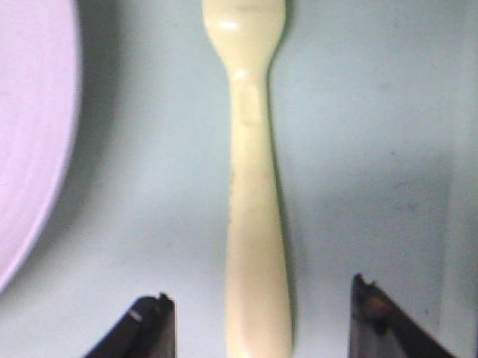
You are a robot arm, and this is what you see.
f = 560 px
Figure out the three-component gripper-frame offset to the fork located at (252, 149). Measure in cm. Left 0.2 centimetres, up 1.6 centimetres, forward 7.8 centimetres
